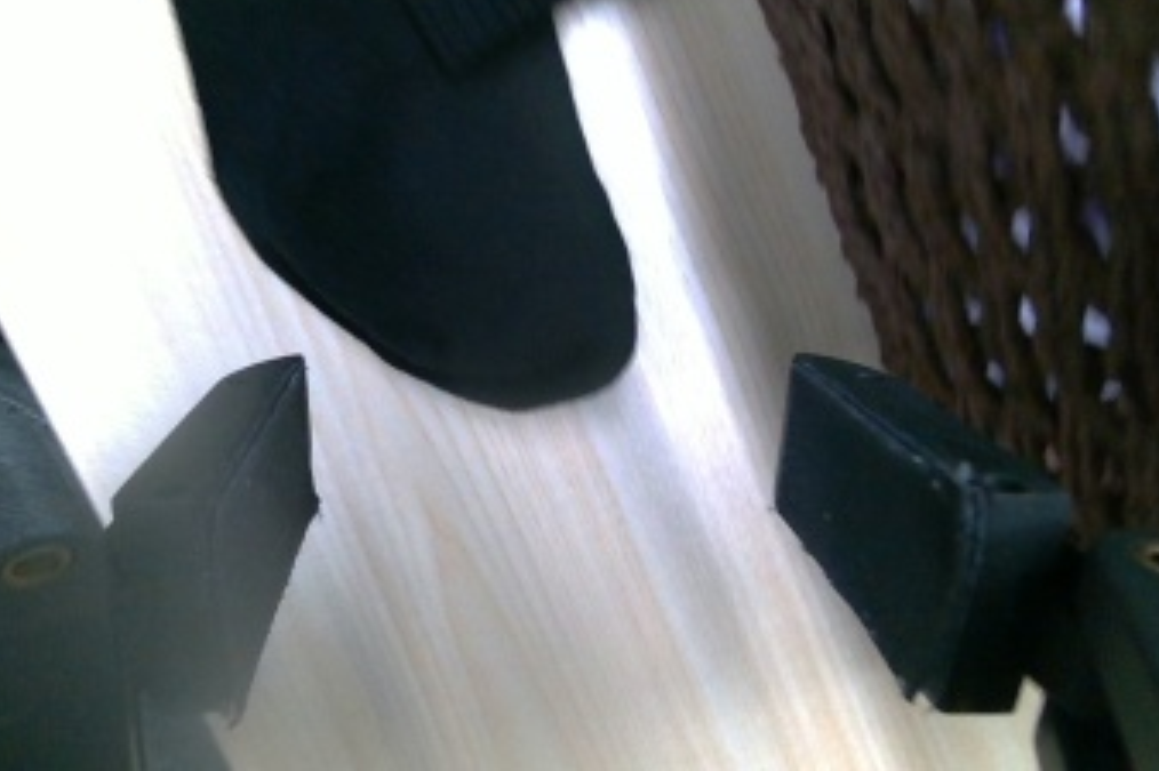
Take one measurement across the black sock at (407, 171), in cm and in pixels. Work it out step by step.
True span: about 7.6 cm
Opposite edges: (222, 189), (587, 154)
Span in pixels = sqrt((587 - 222)^2 + (189 - 154)^2) = 367 px
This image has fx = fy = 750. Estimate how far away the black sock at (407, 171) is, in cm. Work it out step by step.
Depth = focal length * true span / span in pixels = 750 * 7.6 / 367 = 15.5 cm
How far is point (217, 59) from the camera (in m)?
0.152
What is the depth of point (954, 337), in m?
0.126
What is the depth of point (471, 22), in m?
0.146
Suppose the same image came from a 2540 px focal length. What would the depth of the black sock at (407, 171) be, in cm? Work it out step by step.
Depth = focal length * true span / span in pixels = 2540 * 7.6 / 367 = 52.6 cm
